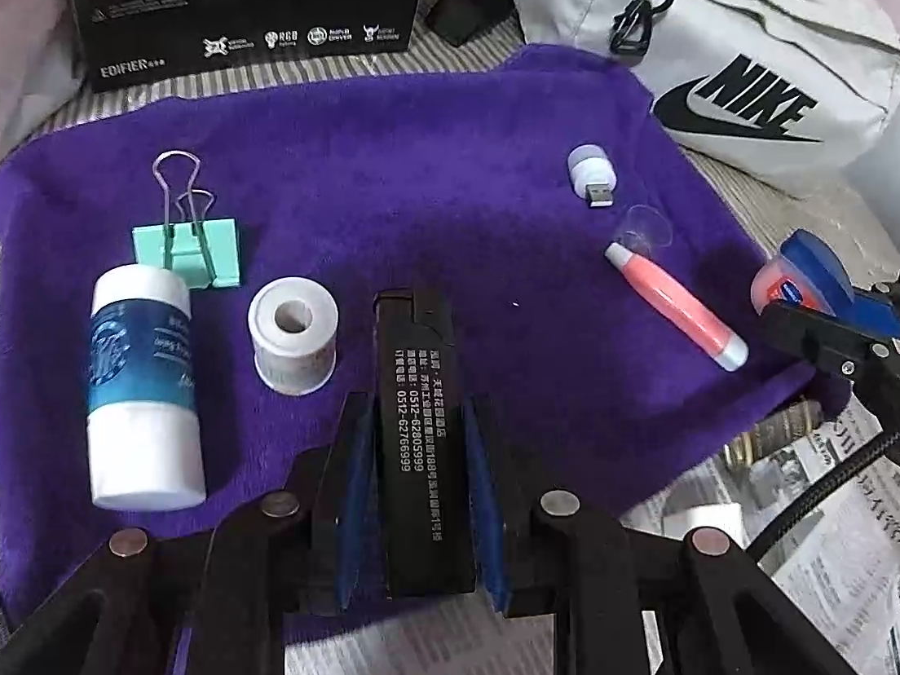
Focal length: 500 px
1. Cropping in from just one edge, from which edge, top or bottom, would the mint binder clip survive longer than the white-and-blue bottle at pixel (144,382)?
bottom
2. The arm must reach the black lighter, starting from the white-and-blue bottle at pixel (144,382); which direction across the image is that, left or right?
right
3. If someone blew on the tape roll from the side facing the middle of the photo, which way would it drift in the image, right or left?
left
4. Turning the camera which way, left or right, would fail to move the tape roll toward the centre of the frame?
right
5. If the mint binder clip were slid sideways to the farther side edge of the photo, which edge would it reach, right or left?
right
